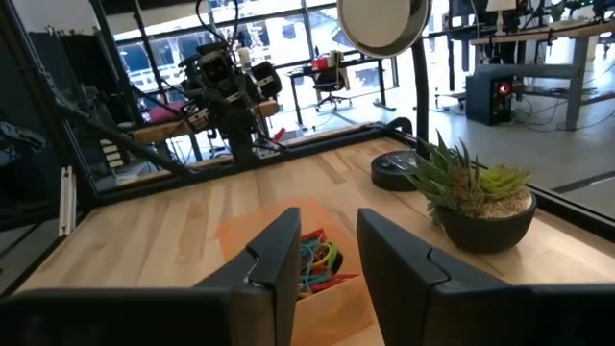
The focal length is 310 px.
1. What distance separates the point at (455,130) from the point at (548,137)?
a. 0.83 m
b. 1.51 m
a
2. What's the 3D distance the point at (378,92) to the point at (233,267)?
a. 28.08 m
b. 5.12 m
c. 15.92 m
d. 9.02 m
b
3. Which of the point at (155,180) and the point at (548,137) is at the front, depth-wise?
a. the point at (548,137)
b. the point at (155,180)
b
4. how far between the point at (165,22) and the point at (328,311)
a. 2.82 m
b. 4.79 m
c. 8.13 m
b
